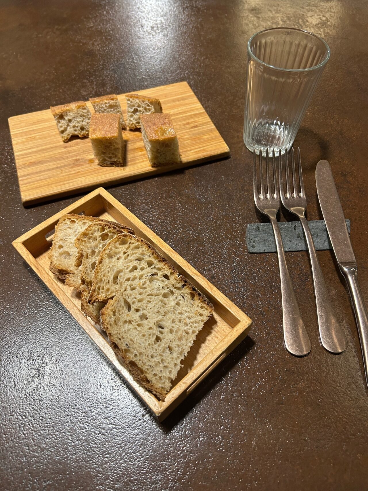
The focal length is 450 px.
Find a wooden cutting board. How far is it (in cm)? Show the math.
Location: (79, 160)
Endpoints: (16, 166), (213, 126)
Size in the image = √((213 - 16)² + (166 - 126)²) = 201 px
Physical size ≈ 21.7 cm
Depth = focal length × physical size / size in the image = 450 × 21.7 / 201 = 48.6 cm
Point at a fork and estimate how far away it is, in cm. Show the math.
Location: (288, 296)
Endpoints: (260, 152), (300, 355)
Size in the image = √((300 - 260)² + (355 - 152)²) = 207 px
Physical size ≈ 17.2 cm
Depth = focal length × physical size / size in the image = 450 × 17.2 / 207 = 37.4 cm
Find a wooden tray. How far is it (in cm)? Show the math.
Location: (205, 340)
Endpoints: (46, 221), (217, 364)
Size in the image = √((217 - 46)² + (364 - 221)²) = 223 px
Physical size ≈ 17.9 cm
Depth = focal length × physical size / size in the image = 450 × 17.9 / 223 = 36.1 cm
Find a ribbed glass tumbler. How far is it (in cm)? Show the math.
Location: (281, 85)
Endpoints: (262, 152), (296, 29)
Size in the image = √((296 - 262)² + (152 - 29)²) = 128 px
Physical size ≈ 12.8 cm
Depth = focal length × physical size / size in the image = 450 × 12.8 / 128 = 45.0 cm
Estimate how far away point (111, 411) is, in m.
0.339
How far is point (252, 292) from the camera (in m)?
0.391
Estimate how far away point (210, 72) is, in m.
0.603
